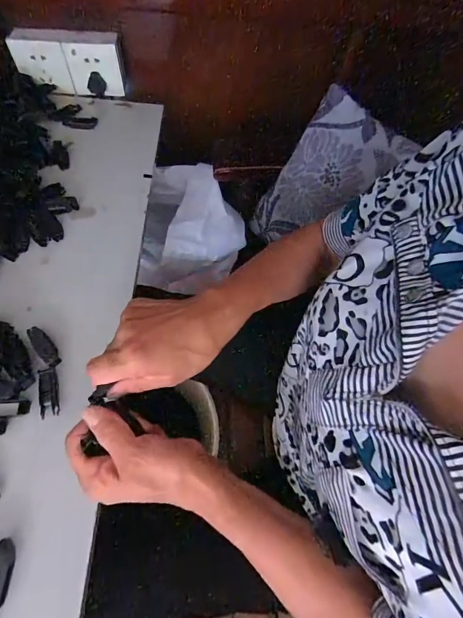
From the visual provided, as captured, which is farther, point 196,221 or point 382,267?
point 196,221

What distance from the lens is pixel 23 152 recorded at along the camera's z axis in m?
0.453

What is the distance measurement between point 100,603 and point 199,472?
0.266 metres

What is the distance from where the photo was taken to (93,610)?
0.416 m

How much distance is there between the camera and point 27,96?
1.624ft

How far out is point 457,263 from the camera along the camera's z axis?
223 millimetres

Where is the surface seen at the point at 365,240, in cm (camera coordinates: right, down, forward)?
(11.0, -5.9, 29.5)

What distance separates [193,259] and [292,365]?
11.07 inches

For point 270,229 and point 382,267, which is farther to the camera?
point 270,229

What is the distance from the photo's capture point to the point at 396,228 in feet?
0.878

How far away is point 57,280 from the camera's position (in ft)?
1.382

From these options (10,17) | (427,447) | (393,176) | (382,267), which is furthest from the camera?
(10,17)

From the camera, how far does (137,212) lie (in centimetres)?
48.0

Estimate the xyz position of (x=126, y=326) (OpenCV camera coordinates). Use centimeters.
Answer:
(-8.4, 1.2, 27.9)

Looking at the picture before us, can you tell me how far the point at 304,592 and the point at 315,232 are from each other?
321 mm

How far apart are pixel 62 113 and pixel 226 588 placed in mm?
692

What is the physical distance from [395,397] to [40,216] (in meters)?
0.439

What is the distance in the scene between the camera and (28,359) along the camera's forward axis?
0.371 m

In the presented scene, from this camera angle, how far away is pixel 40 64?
0.510m

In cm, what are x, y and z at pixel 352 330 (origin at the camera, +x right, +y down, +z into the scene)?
(9.1, 1.4, 27.8)

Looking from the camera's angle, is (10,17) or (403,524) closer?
(403,524)

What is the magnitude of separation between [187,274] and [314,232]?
308mm

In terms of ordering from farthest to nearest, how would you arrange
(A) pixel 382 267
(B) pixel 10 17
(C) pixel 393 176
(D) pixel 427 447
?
1. (B) pixel 10 17
2. (C) pixel 393 176
3. (A) pixel 382 267
4. (D) pixel 427 447
